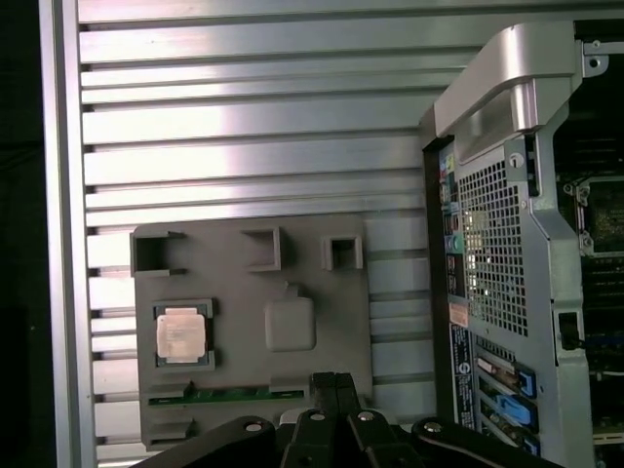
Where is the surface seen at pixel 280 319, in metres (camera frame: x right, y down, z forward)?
(-0.017, 0.047, 0.225)

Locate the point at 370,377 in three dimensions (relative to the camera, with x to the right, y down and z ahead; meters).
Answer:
(0.056, 0.132, 0.364)

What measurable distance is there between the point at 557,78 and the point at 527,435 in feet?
0.69

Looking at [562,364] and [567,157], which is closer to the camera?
[562,364]

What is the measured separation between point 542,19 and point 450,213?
232 mm

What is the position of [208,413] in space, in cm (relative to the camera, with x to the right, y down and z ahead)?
(-9.5, 16.4, 35.8)

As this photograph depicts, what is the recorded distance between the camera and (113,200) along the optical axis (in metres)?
0.37

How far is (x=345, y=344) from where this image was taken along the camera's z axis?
36.5cm

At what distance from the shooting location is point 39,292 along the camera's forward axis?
119.0cm

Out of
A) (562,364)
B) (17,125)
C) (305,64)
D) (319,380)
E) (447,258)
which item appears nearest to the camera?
(319,380)

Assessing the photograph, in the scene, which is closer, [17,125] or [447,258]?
[447,258]

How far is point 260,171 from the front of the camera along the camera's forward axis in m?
0.37

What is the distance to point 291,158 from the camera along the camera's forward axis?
37.5 centimetres

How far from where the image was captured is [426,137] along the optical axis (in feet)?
1.14

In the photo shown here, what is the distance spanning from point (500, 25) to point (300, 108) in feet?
0.71

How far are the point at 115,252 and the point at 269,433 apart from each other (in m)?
0.32

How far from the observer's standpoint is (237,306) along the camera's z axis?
1.190 feet

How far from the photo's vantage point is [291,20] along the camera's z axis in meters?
0.38

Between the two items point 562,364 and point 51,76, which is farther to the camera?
point 51,76

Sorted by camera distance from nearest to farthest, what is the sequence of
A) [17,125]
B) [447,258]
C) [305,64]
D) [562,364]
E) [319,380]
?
[319,380]
[562,364]
[447,258]
[305,64]
[17,125]

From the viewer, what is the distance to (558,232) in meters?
0.21

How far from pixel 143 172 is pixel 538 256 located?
337mm

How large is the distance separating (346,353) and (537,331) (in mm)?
183
